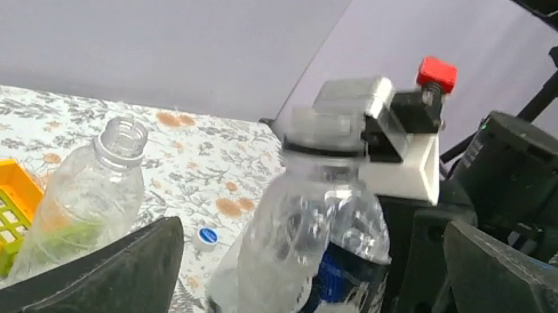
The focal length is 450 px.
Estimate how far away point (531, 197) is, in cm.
24.5
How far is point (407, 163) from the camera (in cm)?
19.5
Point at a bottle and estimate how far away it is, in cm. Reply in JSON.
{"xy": [312, 257], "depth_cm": 14.3}
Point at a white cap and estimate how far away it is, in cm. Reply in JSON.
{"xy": [206, 235], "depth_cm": 56.0}
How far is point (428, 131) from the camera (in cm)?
20.2
